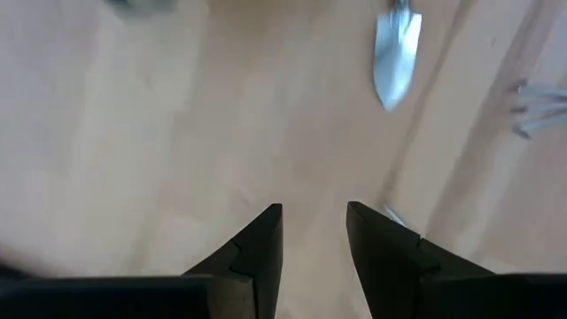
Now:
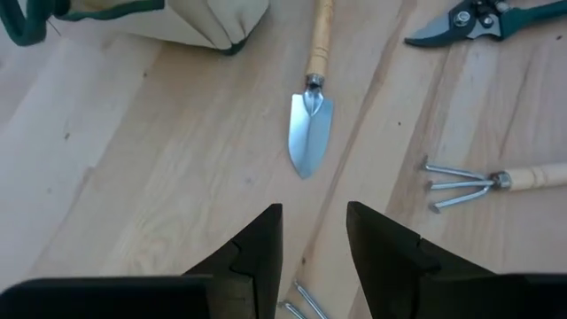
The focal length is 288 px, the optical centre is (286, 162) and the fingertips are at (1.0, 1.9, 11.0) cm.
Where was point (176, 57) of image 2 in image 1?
out of view
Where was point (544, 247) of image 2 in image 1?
out of view
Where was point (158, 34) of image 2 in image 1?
out of view
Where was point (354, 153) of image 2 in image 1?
[440, 79]
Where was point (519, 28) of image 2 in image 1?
out of view
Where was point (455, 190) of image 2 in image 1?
[547, 113]
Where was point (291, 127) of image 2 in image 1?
[377, 54]
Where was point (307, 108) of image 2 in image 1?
[393, 31]
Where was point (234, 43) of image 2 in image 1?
out of view
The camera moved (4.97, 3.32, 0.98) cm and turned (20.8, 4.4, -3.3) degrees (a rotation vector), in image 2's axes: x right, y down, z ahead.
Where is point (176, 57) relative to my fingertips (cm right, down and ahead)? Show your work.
In image 1: out of view, so can't triangulate
Depth ≈ 25.3 cm
Right of the camera ≈ -9.7 cm
Down from the camera ≈ -9.4 cm
Offset = (right, down, depth) - fingertips = (-9.7, -9.4, 25.3) - (1.0, 1.9, 11.0) = (-10.7, -11.3, 14.3) cm
Between the fingers? no
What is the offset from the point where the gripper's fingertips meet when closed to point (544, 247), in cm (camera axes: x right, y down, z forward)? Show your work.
In image 1: out of view, so can't triangulate
Depth ≈ 20.9 cm
Right of the camera ≈ 19.0 cm
Down from the camera ≈ 6.2 cm
Offset = (right, down, depth) - fingertips = (19.0, 6.2, 20.9) - (1.0, 1.9, 11.0) = (18.0, 4.3, 9.9) cm
Between the fingers? no
